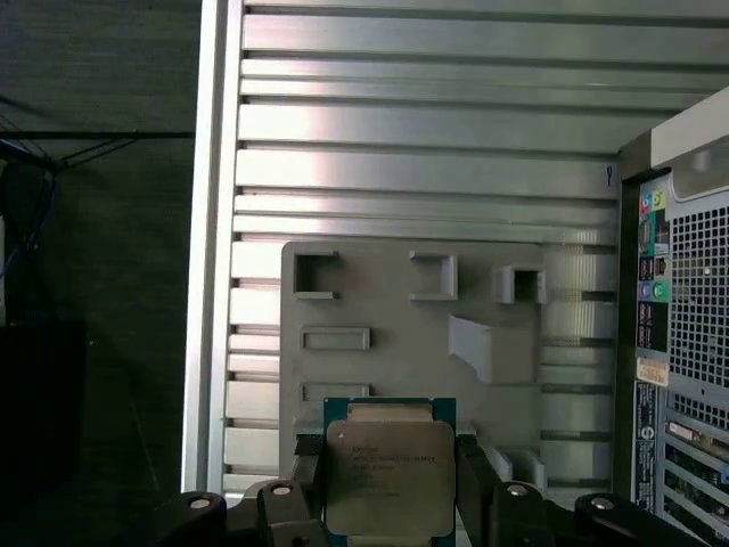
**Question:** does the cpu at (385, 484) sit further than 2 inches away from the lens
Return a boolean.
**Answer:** True

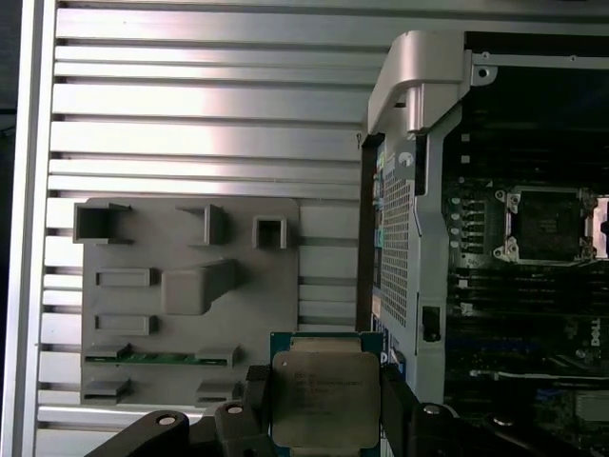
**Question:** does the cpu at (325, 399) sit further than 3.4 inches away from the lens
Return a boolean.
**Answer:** True

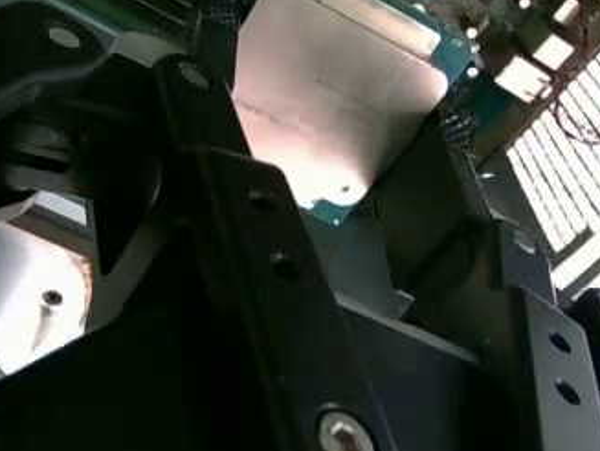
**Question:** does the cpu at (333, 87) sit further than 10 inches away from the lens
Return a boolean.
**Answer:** False

